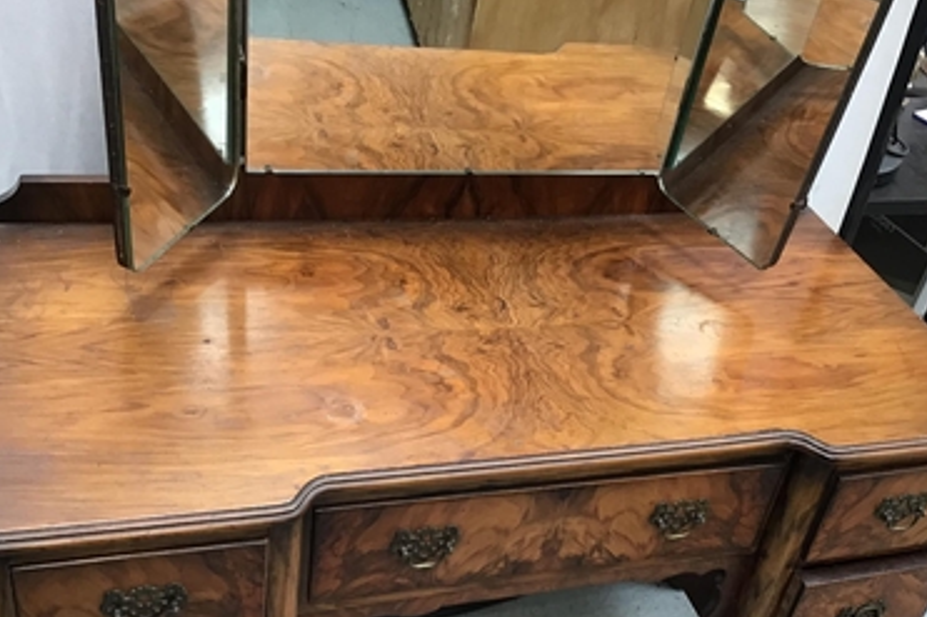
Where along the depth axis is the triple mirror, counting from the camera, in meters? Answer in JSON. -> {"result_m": 1.83}
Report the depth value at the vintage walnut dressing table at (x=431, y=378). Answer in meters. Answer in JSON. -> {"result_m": 1.67}
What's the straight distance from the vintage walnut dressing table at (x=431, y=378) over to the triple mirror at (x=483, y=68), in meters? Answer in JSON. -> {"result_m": 0.39}
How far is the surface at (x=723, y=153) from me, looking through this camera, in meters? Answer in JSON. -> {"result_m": 1.93}
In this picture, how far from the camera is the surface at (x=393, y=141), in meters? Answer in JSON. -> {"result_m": 1.83}
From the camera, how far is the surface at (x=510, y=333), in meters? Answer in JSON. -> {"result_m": 1.74}
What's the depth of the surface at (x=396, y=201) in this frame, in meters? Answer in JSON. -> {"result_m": 1.85}
